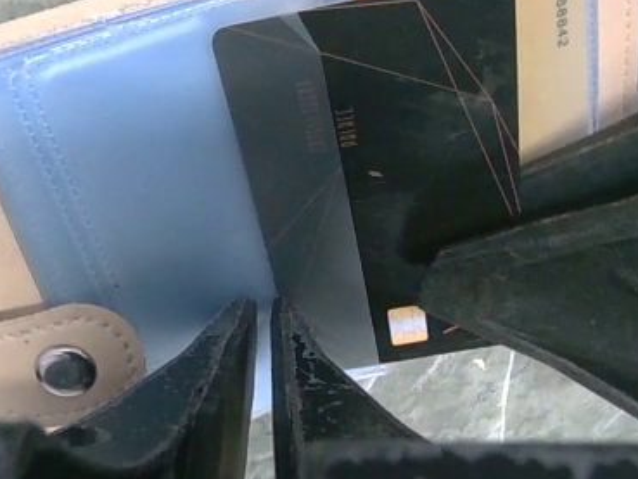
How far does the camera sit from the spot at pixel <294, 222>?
Close to 14.2 centimetres.
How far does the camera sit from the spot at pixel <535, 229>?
Close to 12.0 centimetres.
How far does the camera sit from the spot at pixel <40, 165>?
Close to 11.8 centimetres.
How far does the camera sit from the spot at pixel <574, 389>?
Close to 22.3 centimetres.
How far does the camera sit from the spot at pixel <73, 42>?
Close to 11.4 centimetres.
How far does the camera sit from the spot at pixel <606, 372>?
Close to 12.4 centimetres.
